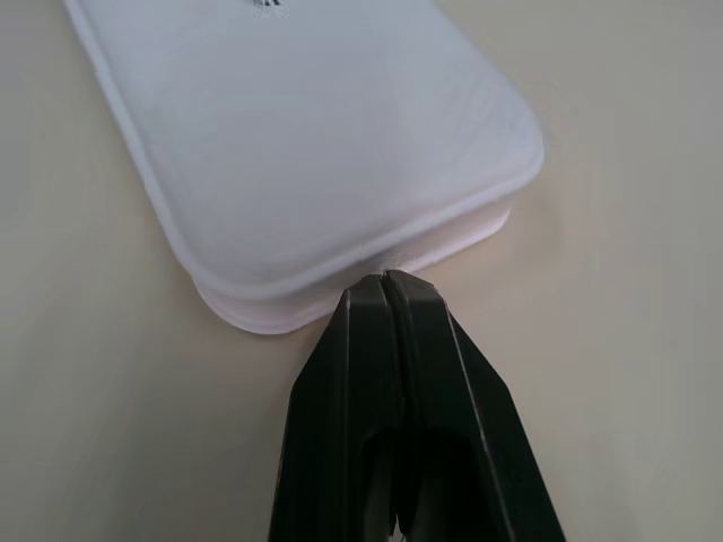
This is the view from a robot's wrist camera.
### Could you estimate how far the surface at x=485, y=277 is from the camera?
Approximately 11.2 centimeters.

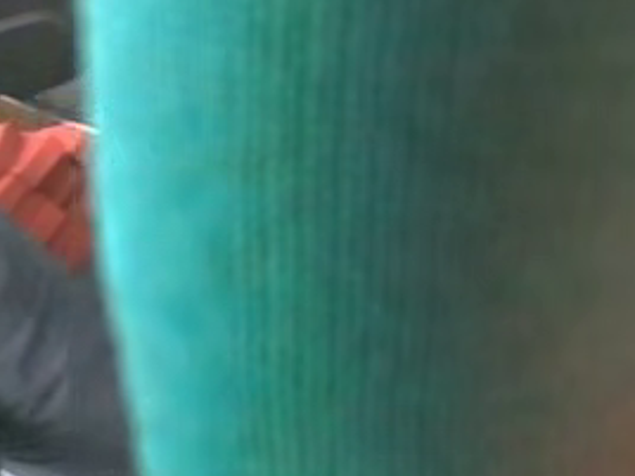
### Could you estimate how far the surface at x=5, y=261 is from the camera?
Approximately 66.7 centimeters.

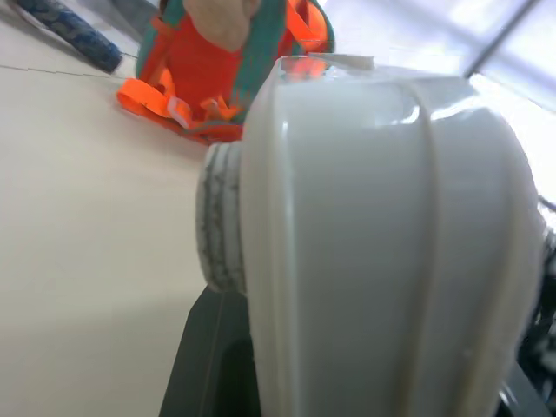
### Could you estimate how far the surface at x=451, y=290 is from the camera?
Approximately 5.2 centimeters.

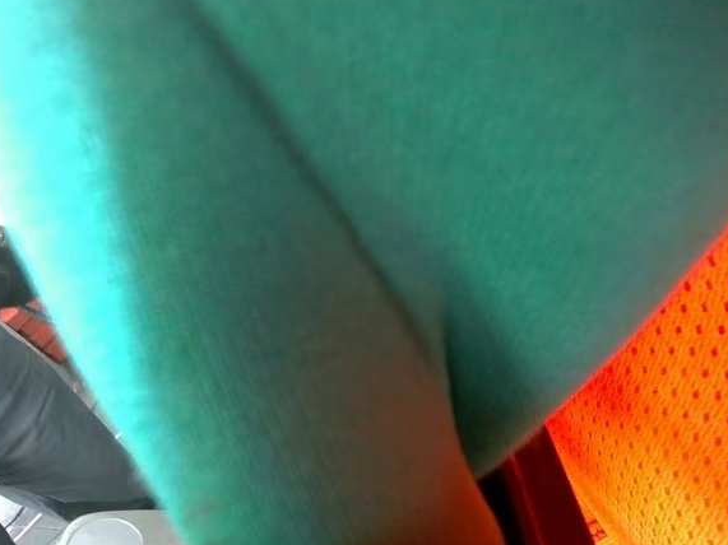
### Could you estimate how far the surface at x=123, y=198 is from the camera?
Approximately 5.5 centimeters.

